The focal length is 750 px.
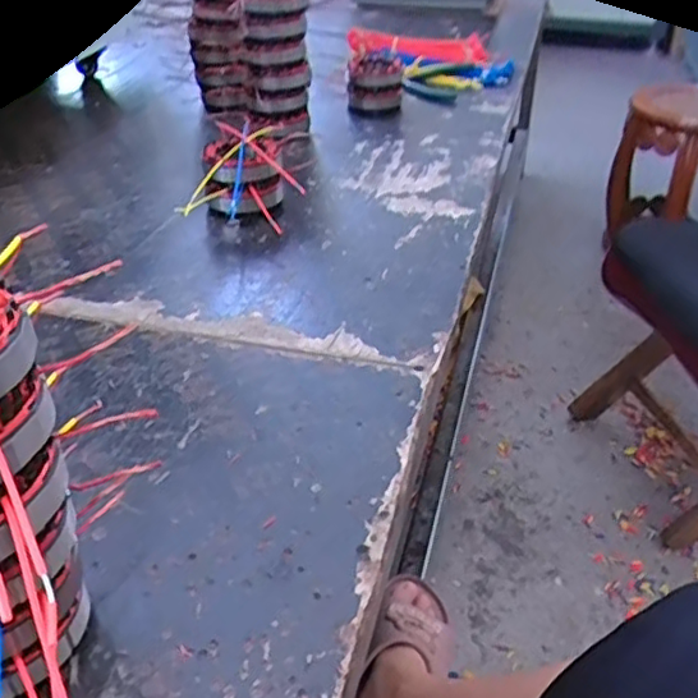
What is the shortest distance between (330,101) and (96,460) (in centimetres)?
83.5

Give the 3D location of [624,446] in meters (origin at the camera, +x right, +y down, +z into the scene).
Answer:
(0.466, 0.166, 1.267)

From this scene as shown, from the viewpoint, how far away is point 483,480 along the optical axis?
4.007 feet

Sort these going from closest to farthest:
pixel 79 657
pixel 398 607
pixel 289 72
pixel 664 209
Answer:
1. pixel 79 657
2. pixel 398 607
3. pixel 289 72
4. pixel 664 209

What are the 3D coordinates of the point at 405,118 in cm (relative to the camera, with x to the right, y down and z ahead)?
(8.6, -34.8, 113.0)

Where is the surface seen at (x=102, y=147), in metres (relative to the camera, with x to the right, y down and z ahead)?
(-0.338, -0.277, 1.028)

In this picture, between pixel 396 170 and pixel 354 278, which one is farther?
pixel 396 170

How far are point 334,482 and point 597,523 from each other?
0.781 meters

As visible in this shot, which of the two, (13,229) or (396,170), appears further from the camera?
(396,170)

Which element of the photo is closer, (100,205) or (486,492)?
(100,205)

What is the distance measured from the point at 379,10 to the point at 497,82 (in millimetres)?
628

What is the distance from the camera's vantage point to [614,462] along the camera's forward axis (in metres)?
1.240

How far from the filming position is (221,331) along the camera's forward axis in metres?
0.629

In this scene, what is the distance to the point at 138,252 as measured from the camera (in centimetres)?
74.8

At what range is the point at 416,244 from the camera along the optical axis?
75.0cm

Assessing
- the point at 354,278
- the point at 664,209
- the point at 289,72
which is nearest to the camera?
the point at 354,278

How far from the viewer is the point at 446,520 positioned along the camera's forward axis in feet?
3.767

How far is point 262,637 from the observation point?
393mm

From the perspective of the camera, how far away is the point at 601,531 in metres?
1.122

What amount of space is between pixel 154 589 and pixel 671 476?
39.33 inches

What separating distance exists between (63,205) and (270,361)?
0.421m

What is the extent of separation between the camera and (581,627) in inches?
39.42

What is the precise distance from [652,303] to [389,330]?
614mm
